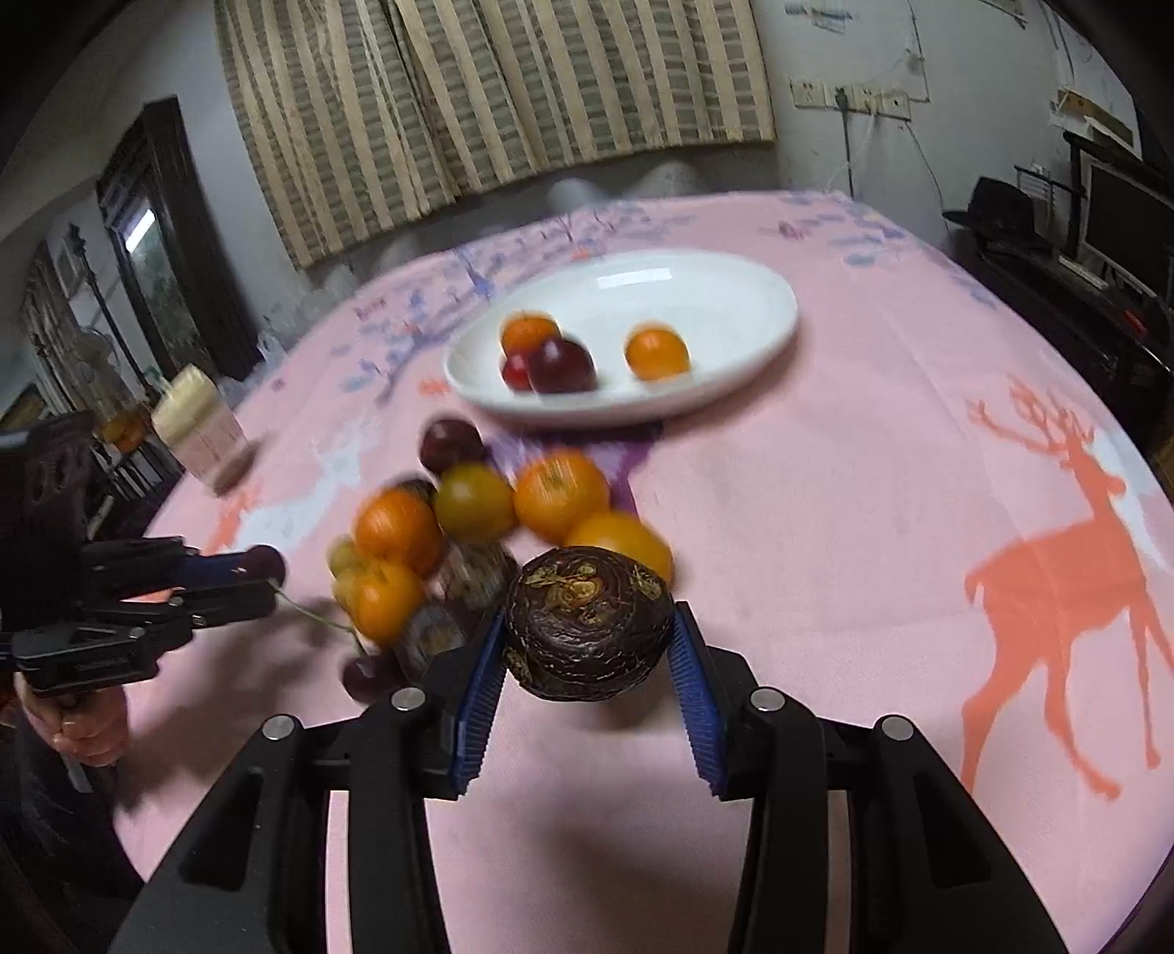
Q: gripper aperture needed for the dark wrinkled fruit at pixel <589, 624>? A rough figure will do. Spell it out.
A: four centimetres
